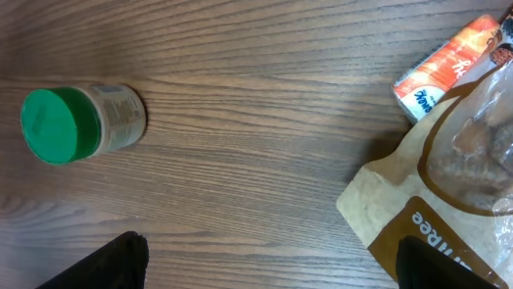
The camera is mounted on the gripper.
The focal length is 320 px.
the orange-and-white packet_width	24 millimeters.
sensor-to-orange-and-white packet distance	221 millimeters.
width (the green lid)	70 millimeters.
